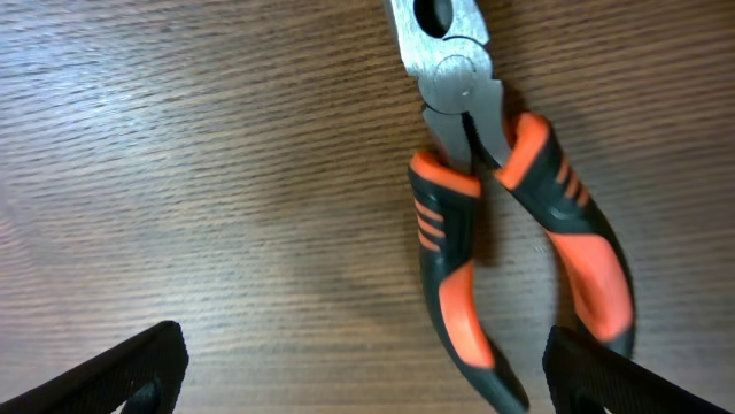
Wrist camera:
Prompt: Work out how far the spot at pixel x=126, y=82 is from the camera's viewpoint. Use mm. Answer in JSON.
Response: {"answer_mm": 101}

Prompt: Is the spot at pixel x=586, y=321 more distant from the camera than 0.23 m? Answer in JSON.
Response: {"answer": false}

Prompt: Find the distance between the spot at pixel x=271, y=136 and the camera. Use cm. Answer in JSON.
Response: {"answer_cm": 10.4}

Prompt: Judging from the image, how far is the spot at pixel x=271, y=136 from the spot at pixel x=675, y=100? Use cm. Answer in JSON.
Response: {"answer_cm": 10.5}

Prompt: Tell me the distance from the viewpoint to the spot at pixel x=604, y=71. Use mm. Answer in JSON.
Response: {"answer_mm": 91}

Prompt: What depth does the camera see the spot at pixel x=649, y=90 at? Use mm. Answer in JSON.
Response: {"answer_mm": 92}

